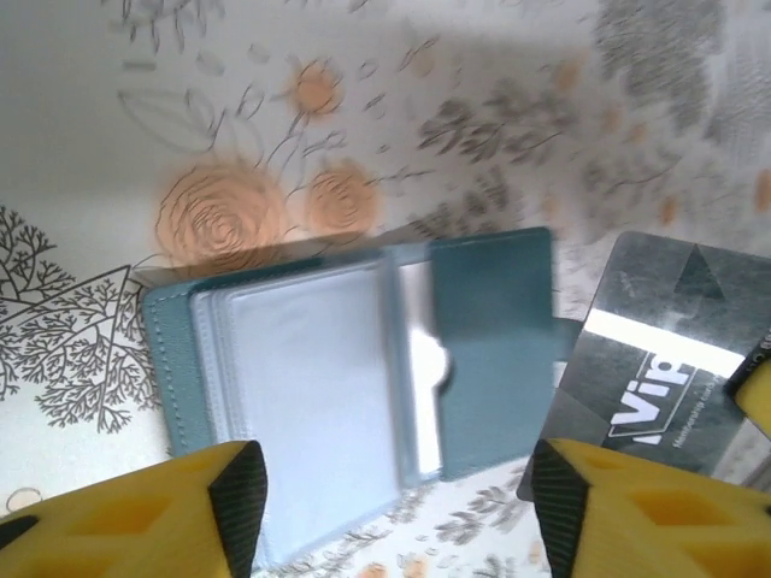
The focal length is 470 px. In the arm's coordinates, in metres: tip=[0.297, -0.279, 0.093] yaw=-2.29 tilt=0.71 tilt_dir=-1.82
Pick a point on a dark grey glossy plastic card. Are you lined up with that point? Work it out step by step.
Dark grey glossy plastic card: pixel (663, 361)
Where the gripper would land if it went straight down: (263, 372)
Error right in the picture ≈ 0.074 m
Error up in the picture ≈ 0.010 m
Picture right, in the arm's axes = (cos(yaw), sin(yaw)) = (cos(-2.29), sin(-2.29)) = (-0.659, -0.752)
Picture up, in the arm's axes = (-sin(yaw), cos(yaw)) = (0.752, -0.659)
Move = error right * picture right + error up * picture up = 0.074 * (-0.659, -0.752) + 0.010 * (0.752, -0.659) = (-0.041, -0.062) m
Goal = tip + move = (0.297, -0.279) + (-0.041, -0.062) = (0.256, -0.341) m
Length of the move = sqrt((-0.041)^2 + (-0.062)^2) = 0.074 m
Lined up (within 0.02 m)? 0.074 >= 0.02, so no
